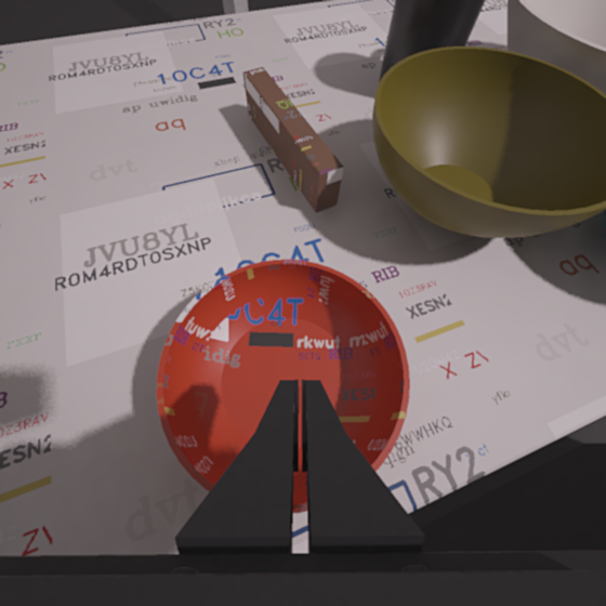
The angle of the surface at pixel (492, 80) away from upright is 19 deg.
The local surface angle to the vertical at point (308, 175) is 0 deg.
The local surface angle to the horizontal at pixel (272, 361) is 0 deg.
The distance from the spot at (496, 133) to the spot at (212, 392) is 28.6 centimetres.
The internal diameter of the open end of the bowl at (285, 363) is 11.2 centimetres.
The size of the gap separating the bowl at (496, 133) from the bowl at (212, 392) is 6.2 centimetres.
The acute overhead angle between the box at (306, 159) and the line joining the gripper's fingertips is 63 deg.
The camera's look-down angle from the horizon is 64 deg.
